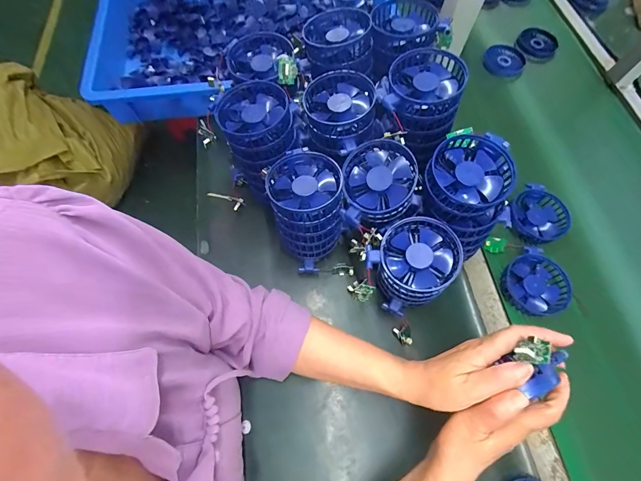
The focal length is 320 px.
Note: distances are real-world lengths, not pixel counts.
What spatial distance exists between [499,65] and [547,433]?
0.661 m

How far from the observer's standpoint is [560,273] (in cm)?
47.0

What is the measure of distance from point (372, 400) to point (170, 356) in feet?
0.936

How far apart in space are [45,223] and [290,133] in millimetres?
287

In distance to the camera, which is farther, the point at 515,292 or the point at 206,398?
the point at 515,292

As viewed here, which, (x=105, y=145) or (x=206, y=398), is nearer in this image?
(x=206, y=398)

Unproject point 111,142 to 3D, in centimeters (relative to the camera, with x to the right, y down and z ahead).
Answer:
(-78.1, -36.7, 119.7)

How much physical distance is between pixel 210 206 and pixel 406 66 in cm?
36.4

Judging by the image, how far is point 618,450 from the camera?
1.682 feet

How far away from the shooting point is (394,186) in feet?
1.288

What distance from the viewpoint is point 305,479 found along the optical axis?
0.385 m

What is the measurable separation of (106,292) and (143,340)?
0.130ft

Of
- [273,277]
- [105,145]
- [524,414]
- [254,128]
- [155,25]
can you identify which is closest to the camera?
[524,414]

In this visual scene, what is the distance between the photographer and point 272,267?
19.65 inches

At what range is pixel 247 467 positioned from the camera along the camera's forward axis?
393 millimetres

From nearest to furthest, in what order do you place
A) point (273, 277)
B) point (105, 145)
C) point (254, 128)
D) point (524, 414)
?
point (524, 414) → point (254, 128) → point (273, 277) → point (105, 145)

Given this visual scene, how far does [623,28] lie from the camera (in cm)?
74.9

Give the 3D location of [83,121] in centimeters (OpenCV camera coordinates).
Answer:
(-81.2, -40.7, 109.8)

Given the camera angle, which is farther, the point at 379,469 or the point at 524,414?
the point at 379,469

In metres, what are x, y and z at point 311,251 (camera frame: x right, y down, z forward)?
(-0.012, 0.015, 0.437)

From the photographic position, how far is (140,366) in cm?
19.7

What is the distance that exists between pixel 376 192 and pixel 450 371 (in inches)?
8.34

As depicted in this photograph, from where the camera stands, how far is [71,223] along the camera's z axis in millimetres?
195
